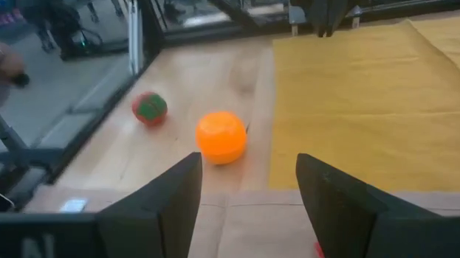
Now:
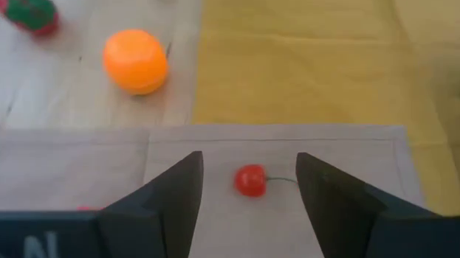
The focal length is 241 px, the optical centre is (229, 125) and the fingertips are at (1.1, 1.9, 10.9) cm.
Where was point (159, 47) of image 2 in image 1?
[240, 123]
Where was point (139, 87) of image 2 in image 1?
[222, 154]
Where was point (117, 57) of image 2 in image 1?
[206, 130]
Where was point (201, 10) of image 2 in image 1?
[274, 99]
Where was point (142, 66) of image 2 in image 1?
[225, 136]
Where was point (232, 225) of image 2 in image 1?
out of view
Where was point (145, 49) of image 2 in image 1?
[228, 123]
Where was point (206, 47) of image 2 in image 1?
[279, 125]
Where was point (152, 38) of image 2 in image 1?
[235, 117]
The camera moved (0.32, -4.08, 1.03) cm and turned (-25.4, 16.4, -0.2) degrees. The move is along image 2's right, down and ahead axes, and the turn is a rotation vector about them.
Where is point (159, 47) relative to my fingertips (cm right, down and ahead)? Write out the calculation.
Same point in image 1: (240, 123)
Lens distortion: small
Without the rotation = (240, 123) rotated by (25.4, -16.4, 0.2) degrees = (166, 5)
Disparity in y = 5 - 47 = -42 px
Pixels from centre = 5 - 125 = -120 px
Depth = (focal length * move down - pixels from centre * move ahead) / disparity = (241 * (-4.08) - (-120) * 1.03) / (-42) = (-983.28 - (-123.6)) / (-42) = -859.68 / (-42) = 20.5 cm
Right of the camera = (x - centre x) * depth / focal length = (159 - 229) * 20.5 / 241 = -6.0 cm
Down from the camera = (y - centre y) * depth / focal length = (47 - 125) * 20.5 / 241 = -6.6 cm
Offset = (right, down, depth) - fingertips = (-6.0, -6.6, 20.5) - (1.1, 1.9, 10.9) = (-7.1, -8.5, 9.6) cm
If I closed now, would that point be between the fingertips? no
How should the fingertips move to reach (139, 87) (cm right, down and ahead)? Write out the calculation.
Same point in image 1: (222, 154)
Lens distortion: small
Without the rotation = (222, 154) rotated by (25.4, -16.4, 0.2) degrees = (147, 42)
Disparity in y = 42 - 87 = -45 px
Pixels from centre = 42 - 125 = -83 px
Depth = (focal length * move down - pixels from centre * move ahead) / disparity = (241 * (-4.08) - (-83) * 1.03) / (-45) = (-983.28 - (-85.49)) / (-45) = -897.79 / (-45) = 20.0 cm
Right of the camera = (x - centre x) * depth / focal length = (139 - 229) * 20.0 / 241 = -7.5 cm
Down from the camera = (y - centre y) * depth / focal length = (87 - 125) * 20.0 / 241 = -3.2 cm
Offset = (right, down, depth) - fingertips = (-7.5, -3.2, 20.0) - (1.1, 1.9, 10.9) = (-8.6, -5.1, 9.1) cm
If I closed now, would that point be between the fingertips? no
